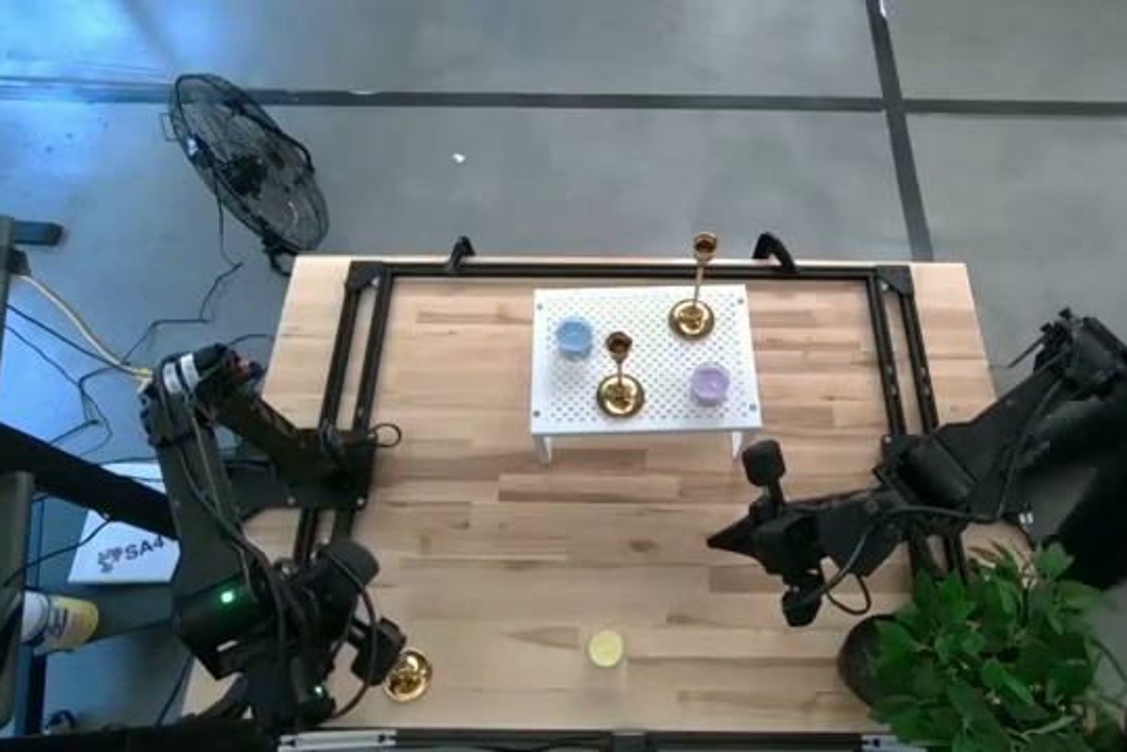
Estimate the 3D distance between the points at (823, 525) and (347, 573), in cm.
48.7
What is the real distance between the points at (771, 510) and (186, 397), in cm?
56.6
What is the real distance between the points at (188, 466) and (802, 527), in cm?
55.9
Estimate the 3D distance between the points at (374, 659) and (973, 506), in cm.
60.0
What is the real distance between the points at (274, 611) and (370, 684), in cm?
16.2
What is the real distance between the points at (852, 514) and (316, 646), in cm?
54.1
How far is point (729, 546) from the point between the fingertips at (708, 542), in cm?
2.9
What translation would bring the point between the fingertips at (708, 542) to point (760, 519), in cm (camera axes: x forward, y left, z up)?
-5.1, -4.7, 3.6
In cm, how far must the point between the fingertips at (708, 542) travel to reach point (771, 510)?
9.4
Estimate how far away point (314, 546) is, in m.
0.700
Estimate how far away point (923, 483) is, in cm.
61.2
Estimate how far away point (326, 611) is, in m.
0.661
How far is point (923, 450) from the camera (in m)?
0.612
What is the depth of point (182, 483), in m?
0.579
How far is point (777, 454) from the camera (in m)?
0.700
